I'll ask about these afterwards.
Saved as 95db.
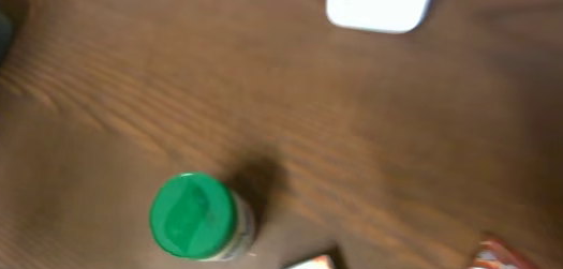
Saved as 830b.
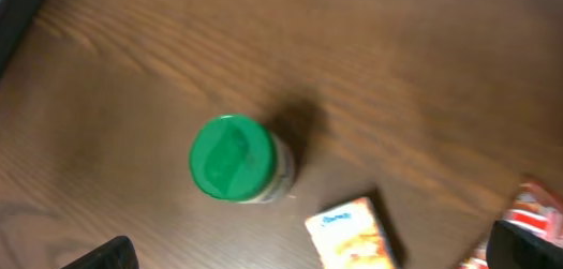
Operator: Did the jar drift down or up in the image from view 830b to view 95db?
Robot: down
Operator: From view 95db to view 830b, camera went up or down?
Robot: down
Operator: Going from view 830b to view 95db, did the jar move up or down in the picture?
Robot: down
